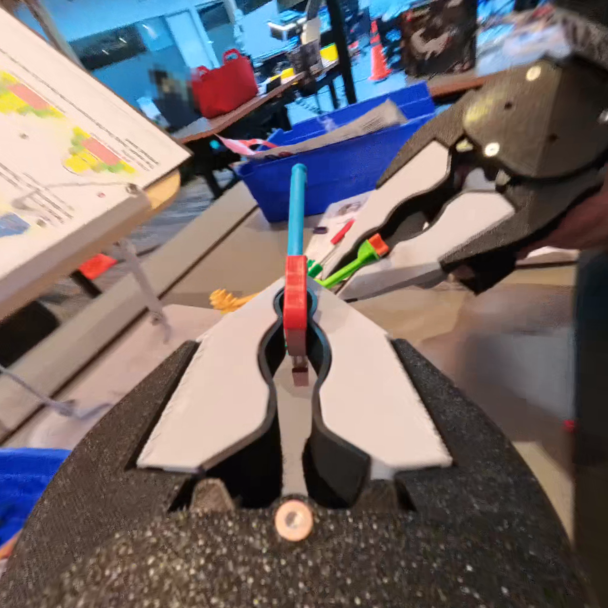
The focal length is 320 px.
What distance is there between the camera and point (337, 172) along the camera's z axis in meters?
0.482

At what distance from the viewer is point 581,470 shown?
17.6 centimetres

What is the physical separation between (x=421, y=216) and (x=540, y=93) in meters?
0.077

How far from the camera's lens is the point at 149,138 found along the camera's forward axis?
0.346m

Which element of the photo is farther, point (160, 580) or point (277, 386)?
point (277, 386)

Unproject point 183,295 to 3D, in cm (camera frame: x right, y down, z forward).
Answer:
(-18.5, -1.3, 49.2)

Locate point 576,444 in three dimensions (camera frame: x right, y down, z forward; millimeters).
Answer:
(157, 81, 187)

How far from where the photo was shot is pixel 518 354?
9.78 inches

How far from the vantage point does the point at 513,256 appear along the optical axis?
0.585 ft

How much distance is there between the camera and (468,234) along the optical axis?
6.48 inches

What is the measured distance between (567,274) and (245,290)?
0.350 metres

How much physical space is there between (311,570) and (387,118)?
0.464 metres

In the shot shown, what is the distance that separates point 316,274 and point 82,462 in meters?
0.159

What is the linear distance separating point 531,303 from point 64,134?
1.493 ft

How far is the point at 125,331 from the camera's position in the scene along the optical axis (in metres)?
0.468

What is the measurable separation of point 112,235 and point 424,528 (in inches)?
12.74

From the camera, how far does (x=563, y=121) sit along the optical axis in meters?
0.153

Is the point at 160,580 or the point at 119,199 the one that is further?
the point at 119,199

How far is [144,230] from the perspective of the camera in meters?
3.585

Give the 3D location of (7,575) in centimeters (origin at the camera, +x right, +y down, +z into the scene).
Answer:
(-4.4, 4.0, 4.7)
